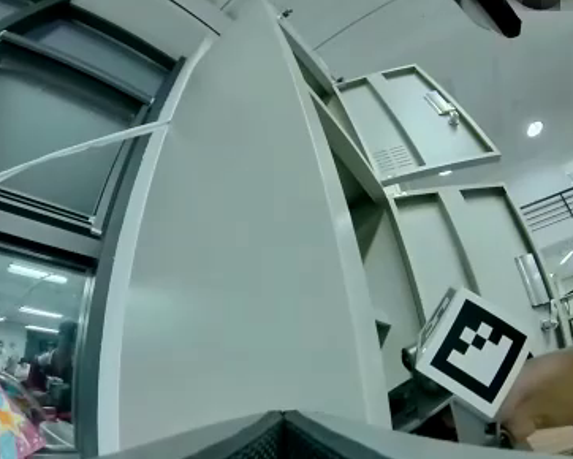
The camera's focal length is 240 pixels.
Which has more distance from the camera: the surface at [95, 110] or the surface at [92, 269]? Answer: surface at [95, 110]
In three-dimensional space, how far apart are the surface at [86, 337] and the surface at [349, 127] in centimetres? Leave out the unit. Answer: 95.2
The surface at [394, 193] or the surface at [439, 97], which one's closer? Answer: surface at [394, 193]
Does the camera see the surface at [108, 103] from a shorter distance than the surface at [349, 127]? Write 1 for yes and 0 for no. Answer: 0
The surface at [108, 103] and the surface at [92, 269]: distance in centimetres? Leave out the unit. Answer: 86.5
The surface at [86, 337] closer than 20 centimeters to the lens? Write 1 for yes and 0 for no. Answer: 0
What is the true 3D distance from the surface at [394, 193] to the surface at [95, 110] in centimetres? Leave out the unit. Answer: 129.8
